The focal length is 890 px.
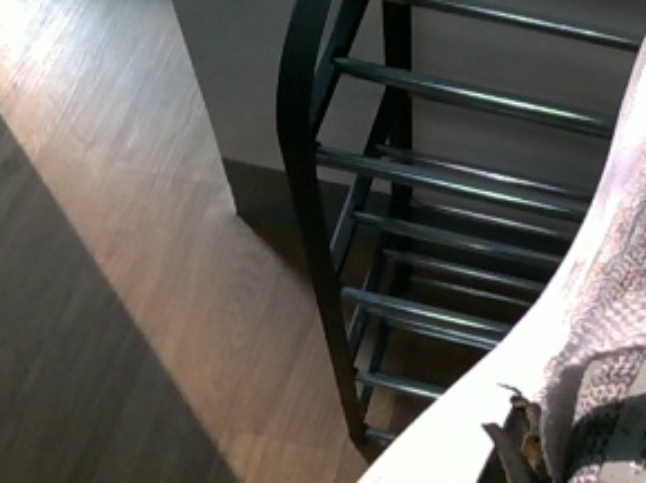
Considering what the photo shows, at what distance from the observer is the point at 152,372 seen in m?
0.89

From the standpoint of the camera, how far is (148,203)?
38.57 inches

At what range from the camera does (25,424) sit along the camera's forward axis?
87.7cm

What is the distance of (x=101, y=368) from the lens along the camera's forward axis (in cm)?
89.6

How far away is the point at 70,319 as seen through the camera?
92.4cm

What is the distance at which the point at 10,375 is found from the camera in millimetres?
903

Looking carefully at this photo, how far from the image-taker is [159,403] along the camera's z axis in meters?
0.87

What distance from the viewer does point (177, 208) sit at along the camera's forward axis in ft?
3.19
